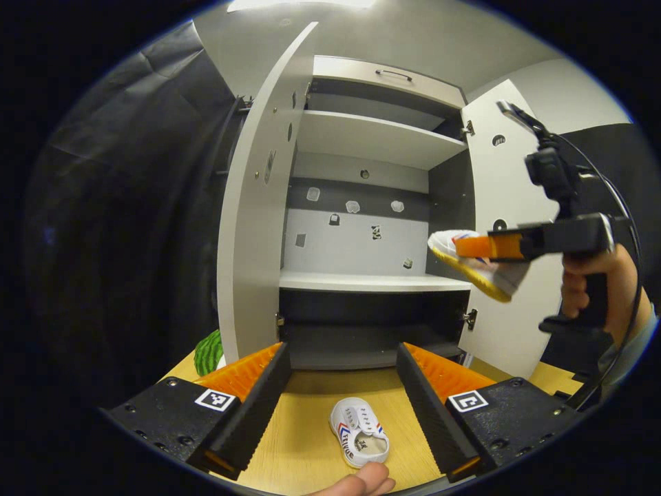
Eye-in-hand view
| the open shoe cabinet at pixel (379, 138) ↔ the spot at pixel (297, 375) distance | 0.757 meters |
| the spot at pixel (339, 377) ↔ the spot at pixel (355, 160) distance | 0.744 meters |
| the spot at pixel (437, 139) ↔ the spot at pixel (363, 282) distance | 0.478 meters |
